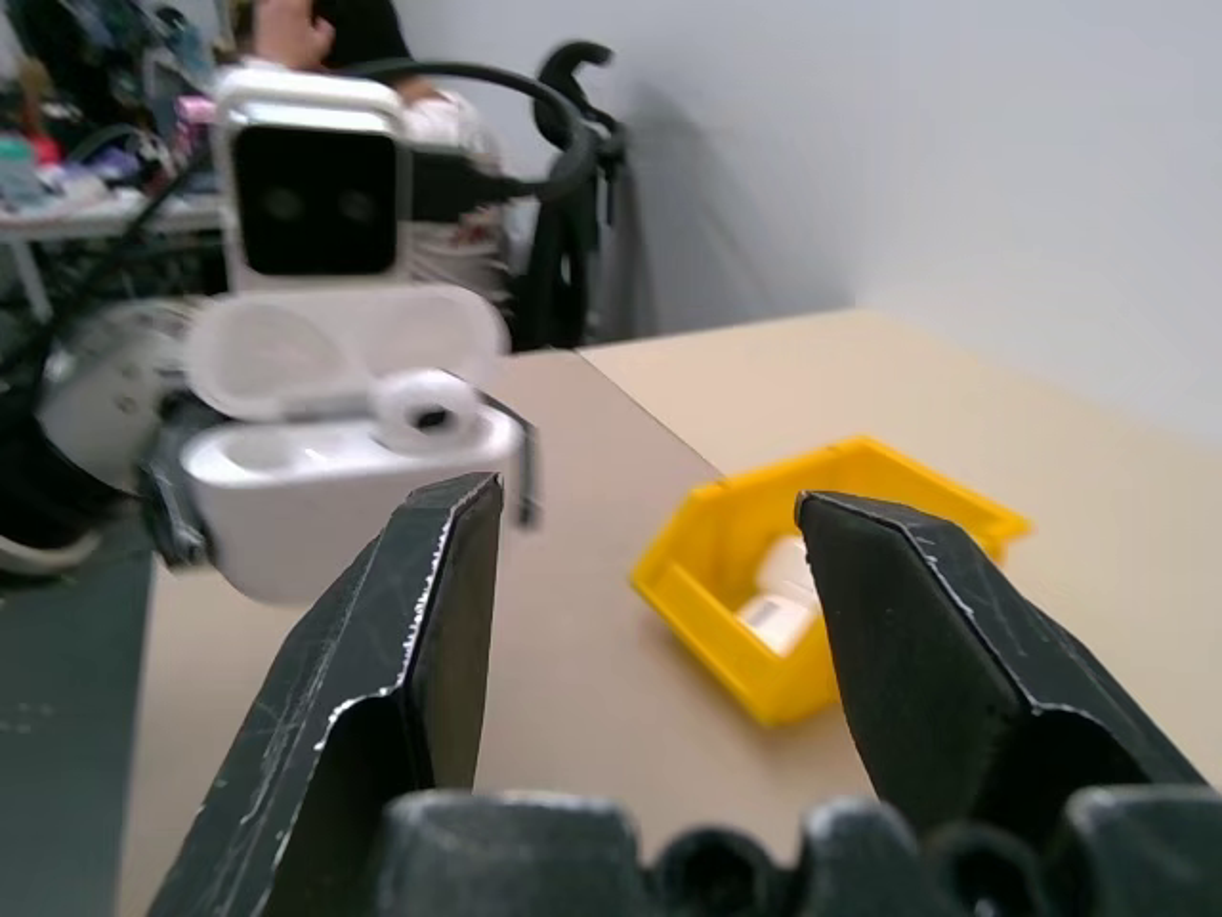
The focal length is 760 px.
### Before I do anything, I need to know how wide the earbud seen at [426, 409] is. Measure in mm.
~19 millimetres

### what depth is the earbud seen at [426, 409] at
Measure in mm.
~136 millimetres

